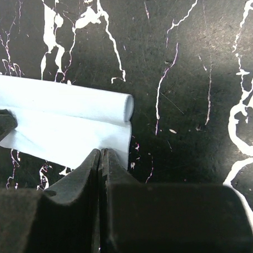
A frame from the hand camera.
Q: Distance between end-effector fingertips and the cloth at (62, 122)?
A: ~3.9 centimeters
